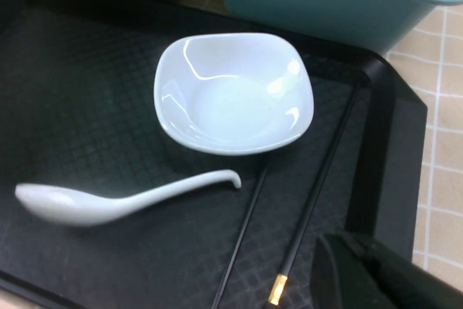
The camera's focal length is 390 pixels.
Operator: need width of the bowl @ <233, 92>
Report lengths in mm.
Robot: Approx. 131 millimetres
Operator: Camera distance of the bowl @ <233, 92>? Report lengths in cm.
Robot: Approx. 35.2 centimetres
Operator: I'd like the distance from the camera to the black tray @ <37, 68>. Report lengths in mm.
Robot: Approx. 376 millimetres
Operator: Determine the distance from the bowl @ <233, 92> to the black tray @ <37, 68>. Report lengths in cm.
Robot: Approx. 19.1 centimetres
